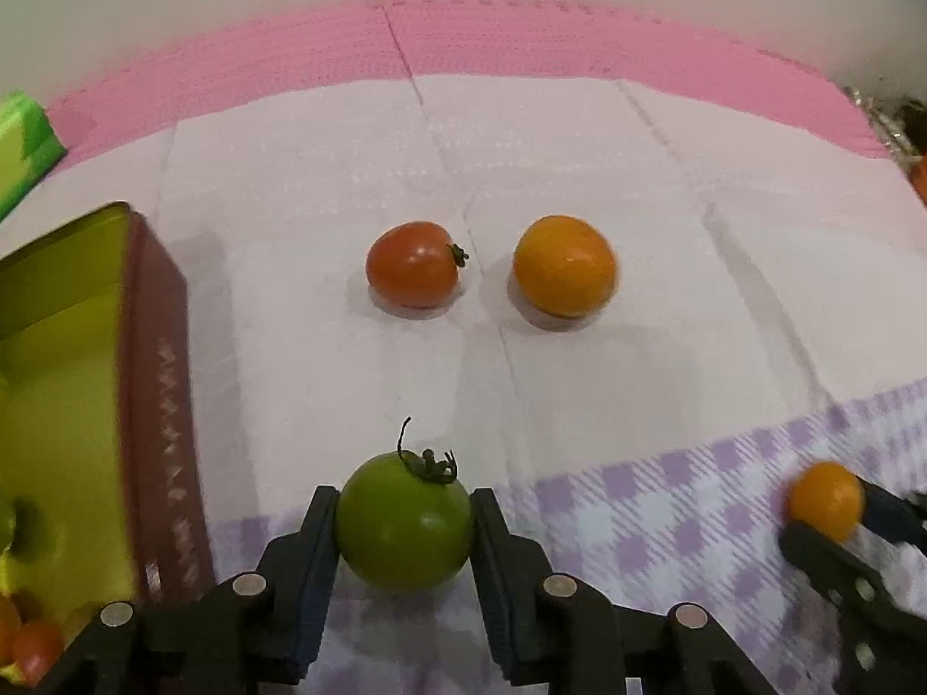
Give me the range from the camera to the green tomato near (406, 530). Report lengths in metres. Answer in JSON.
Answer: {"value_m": 0.097}
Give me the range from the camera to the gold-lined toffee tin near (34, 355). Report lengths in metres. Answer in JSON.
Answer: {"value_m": 0.170}
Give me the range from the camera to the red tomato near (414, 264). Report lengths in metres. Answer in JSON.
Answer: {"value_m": 0.151}
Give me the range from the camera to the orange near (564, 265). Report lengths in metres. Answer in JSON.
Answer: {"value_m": 0.143}
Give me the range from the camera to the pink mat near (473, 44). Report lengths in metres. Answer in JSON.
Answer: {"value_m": 0.252}
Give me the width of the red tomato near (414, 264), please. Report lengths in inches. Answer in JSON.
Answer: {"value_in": 1.3}
